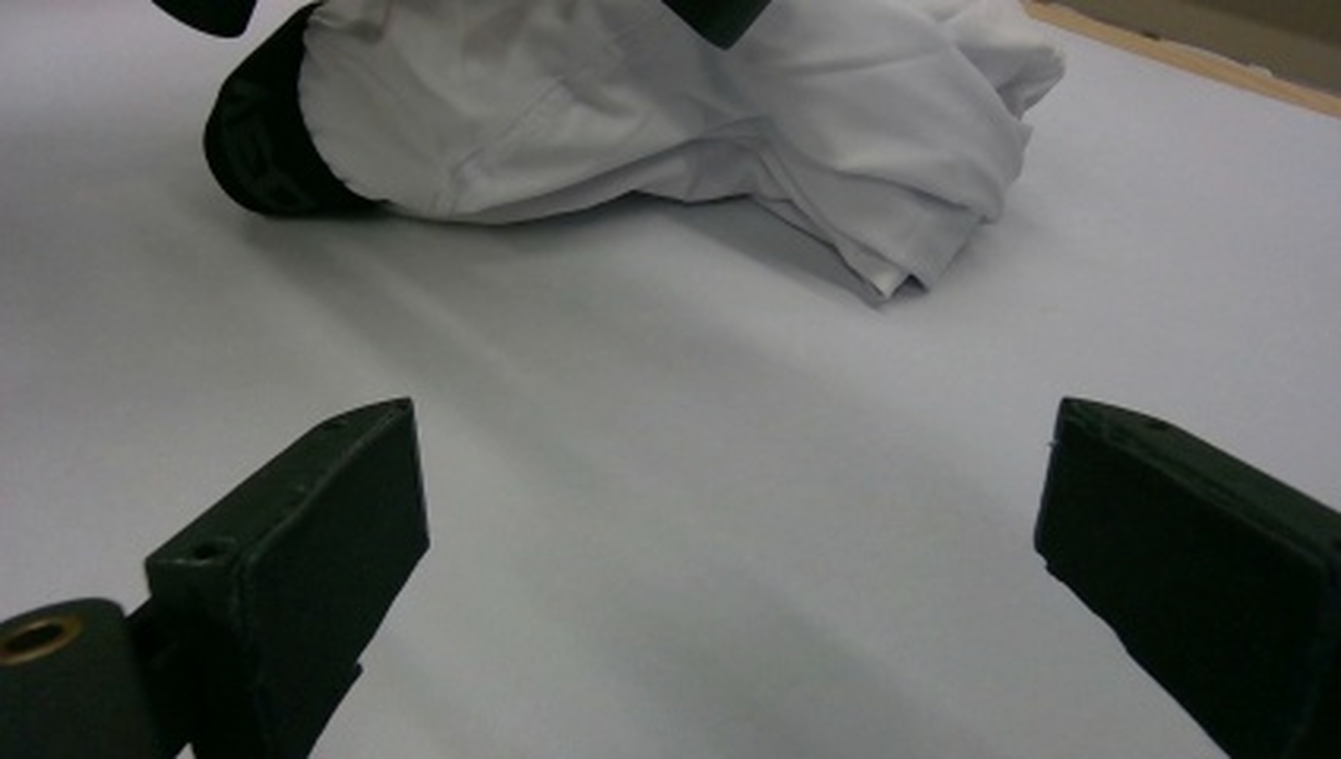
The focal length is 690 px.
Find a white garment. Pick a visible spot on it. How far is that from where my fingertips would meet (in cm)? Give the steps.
Where the fingertips would meet: at (723, 419), depth ≈ 11.2 cm
White garment: at (501, 112), depth ≈ 17.5 cm
Ahead = object depth - fingertip depth = 17.5 - 11.2 = 6.3 cm
Right of the fingertips ≈ -5.2 cm
Down from the fingertips ≈ -7.5 cm
Distance = √(ahead² + right² + down²) = √(6.3² + (-5.2)² + (-7.5)²) = 11.1 cm
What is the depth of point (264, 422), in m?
0.156
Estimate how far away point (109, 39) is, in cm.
26.8
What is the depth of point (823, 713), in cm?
12.4
